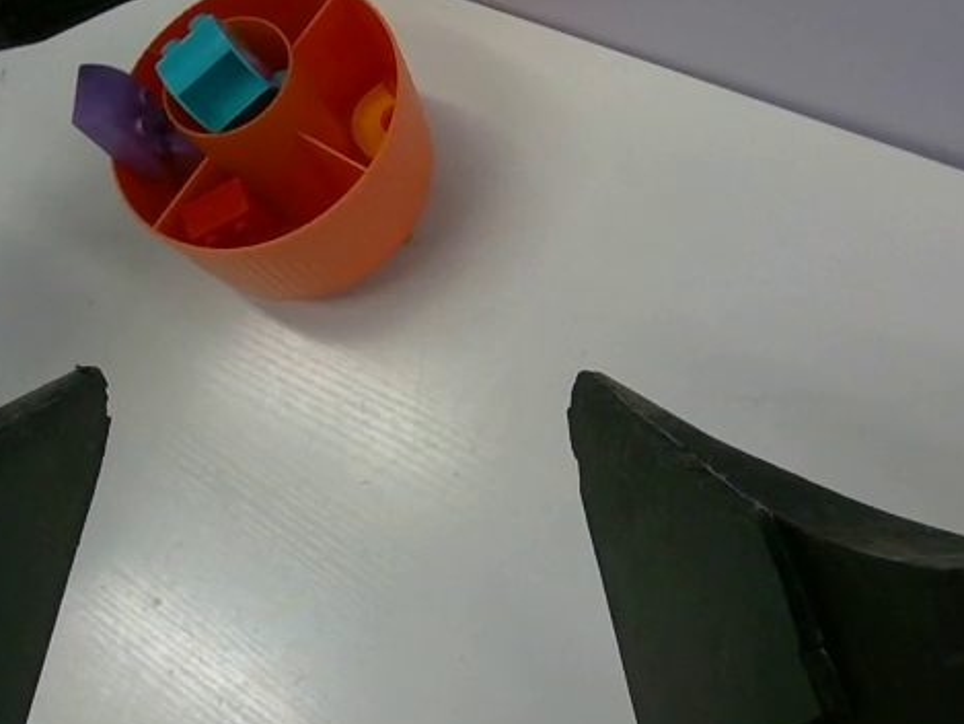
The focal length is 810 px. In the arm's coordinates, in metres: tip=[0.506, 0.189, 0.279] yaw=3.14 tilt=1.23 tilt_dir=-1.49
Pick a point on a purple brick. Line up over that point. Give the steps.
Purple brick: pixel (116, 116)
Spot straight below the gripper: (487, 507)
Offset right in the picture ≈ -0.147 m
Offset up in the picture ≈ 0.165 m
Picture right, in the arm's axes = (cos(yaw), sin(yaw)) = (cos(3.14), sin(3.14)) = (-1.000, 0.002)
Picture up, in the arm's axes = (-sin(yaw), cos(yaw)) = (-0.002, -1.000)
Move = offset right · picture right + offset up · picture up = -0.147 · (-1.000, 0.002) + 0.165 · (-0.002, -1.000) = (0.147, -0.165) m
Goal = tip + move = (0.506, 0.189) + (0.147, -0.165) = (0.653, 0.024) m
Distance to move = √(0.147² + (-0.165)²) = 0.221 m
Lined up before moving (within 0.02 m)? 0.221 ≥ 0.02, so no
